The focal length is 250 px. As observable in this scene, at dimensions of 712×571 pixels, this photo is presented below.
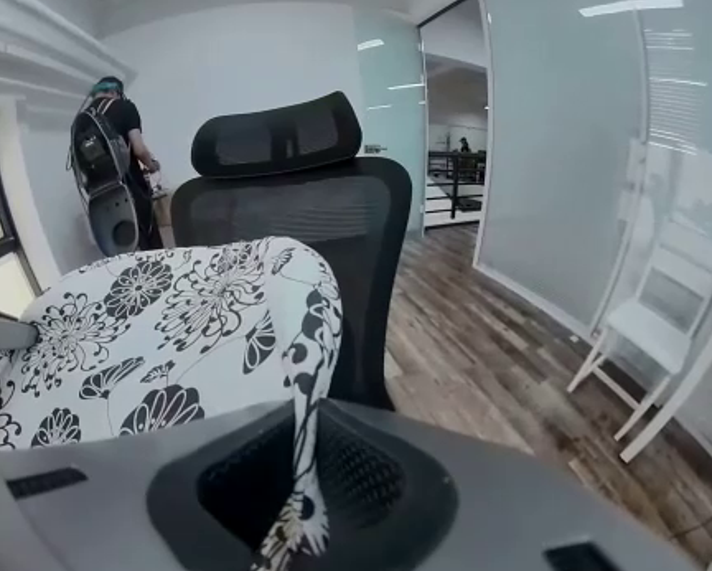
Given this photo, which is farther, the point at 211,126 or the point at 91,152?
the point at 91,152

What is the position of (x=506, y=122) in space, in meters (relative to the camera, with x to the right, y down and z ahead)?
(1.123, -1.129, 1.510)

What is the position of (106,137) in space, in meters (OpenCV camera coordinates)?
(-1.243, -0.774, 0.760)

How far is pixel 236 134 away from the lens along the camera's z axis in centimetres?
43.7

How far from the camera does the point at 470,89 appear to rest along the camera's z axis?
7.655 ft

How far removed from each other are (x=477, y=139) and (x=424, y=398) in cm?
298.6

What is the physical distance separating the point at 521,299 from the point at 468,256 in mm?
746

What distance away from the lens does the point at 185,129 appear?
155.0cm

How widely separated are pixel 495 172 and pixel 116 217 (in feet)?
8.410

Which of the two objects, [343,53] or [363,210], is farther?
[343,53]

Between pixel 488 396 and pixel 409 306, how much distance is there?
0.773m

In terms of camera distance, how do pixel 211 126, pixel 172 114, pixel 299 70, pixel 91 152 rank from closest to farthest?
pixel 211 126
pixel 91 152
pixel 172 114
pixel 299 70

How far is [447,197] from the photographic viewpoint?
321.0 cm

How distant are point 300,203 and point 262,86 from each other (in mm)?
2019

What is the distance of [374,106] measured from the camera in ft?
6.686

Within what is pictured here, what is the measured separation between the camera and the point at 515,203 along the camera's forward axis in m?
1.669

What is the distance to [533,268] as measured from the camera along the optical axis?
5.388 ft

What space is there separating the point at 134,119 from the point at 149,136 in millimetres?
788

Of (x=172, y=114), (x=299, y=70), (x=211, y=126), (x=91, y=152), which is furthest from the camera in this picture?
(x=299, y=70)

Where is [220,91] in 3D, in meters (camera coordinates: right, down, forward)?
(-1.058, -1.625, 1.530)

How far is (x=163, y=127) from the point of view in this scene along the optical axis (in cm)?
147.0

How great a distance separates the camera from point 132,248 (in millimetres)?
1030

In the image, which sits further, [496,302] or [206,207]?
[496,302]
